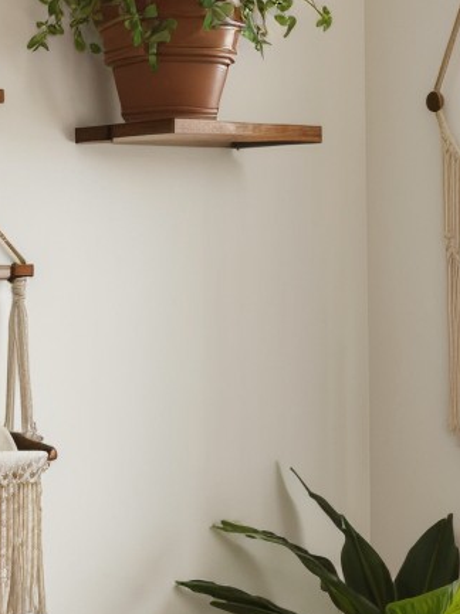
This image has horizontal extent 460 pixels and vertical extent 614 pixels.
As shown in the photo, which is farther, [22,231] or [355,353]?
[355,353]

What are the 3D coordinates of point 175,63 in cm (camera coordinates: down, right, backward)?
(-31, -7, -221)

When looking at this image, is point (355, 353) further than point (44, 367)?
Yes

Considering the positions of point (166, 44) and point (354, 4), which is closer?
point (166, 44)

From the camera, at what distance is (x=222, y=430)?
2.46 m

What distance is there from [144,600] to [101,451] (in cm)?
23

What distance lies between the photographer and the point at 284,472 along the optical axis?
2.54 meters

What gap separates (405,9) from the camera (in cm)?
264

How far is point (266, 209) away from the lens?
2.54m

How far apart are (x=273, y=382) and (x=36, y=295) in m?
0.46

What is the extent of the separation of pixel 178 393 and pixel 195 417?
0.05 m

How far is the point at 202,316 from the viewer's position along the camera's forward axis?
2.44 m

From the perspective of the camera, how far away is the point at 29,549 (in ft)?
6.86

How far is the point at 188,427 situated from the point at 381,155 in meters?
0.57

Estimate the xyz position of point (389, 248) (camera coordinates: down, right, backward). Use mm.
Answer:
(-91, 251, -2643)

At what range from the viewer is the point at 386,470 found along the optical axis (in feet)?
8.65

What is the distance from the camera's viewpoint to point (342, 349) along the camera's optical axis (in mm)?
2639

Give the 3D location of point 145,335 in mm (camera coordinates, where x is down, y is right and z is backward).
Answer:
(40, -119, -2361)

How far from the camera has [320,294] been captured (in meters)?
2.60

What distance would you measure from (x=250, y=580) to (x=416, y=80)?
812 mm

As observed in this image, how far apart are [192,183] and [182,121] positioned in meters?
0.25
